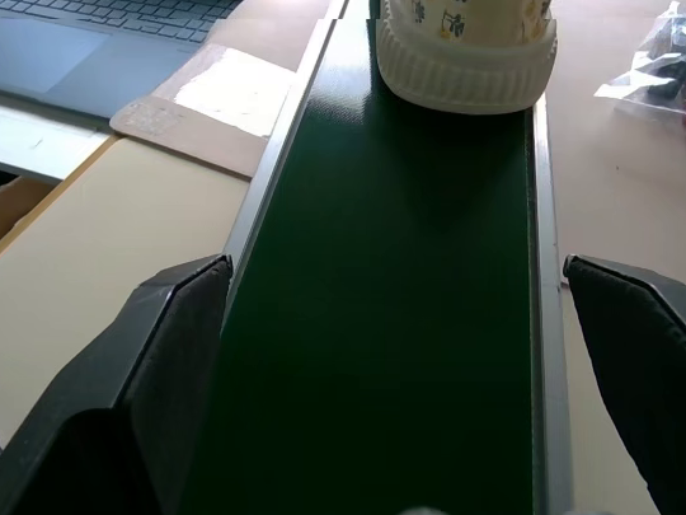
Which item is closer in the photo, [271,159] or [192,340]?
[192,340]

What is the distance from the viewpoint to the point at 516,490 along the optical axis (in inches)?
4.28

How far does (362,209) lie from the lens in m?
0.159

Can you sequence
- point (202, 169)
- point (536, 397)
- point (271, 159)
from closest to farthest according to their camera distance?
point (536, 397) < point (271, 159) < point (202, 169)

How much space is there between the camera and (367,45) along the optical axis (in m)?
0.218

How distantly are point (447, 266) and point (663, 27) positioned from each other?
0.274 meters

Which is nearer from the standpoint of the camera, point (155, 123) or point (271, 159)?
point (271, 159)

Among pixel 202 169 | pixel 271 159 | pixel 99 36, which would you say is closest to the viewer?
pixel 271 159

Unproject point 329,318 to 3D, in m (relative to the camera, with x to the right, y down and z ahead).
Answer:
(-0.003, 0.016, 0.134)

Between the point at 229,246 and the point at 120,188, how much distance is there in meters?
0.091

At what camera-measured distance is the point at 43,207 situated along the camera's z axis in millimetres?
208

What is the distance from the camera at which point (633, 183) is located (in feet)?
0.798

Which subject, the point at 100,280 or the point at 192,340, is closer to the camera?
the point at 192,340

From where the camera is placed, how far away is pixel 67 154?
1.009 ft

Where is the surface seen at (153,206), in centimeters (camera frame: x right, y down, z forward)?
(-7.7, -2.1, 20.6)

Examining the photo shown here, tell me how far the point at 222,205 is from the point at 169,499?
150 millimetres

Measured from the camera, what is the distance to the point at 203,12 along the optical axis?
16.27 inches

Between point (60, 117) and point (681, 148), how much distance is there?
0.377 metres

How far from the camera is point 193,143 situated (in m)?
0.228

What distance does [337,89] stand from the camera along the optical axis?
0.199m

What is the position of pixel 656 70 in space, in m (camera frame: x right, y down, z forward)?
(0.183, -0.110, 0.282)

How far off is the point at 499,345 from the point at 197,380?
0.264ft

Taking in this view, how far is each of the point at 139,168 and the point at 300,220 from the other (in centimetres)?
10.4
